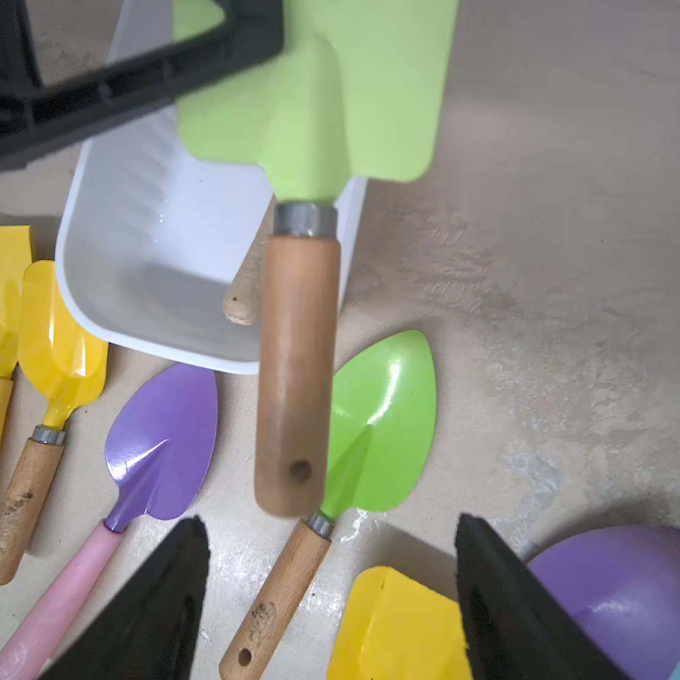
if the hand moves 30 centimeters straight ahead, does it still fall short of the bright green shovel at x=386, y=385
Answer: No.
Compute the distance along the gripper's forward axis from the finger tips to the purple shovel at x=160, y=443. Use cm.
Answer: Roughly 14.2 centimeters.
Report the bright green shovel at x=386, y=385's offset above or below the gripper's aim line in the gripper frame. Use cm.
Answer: 5.9 centimeters down.
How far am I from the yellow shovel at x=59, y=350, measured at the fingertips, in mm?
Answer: Roughly 260 millimeters.
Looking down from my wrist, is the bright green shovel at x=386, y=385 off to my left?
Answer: No.
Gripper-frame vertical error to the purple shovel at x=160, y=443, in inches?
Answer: 4.1 inches down.
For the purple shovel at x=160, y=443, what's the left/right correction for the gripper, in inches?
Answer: 4.4 inches to the left.
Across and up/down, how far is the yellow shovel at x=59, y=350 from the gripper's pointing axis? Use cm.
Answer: 18.5 centimeters to the left, then 5.7 centimeters down.
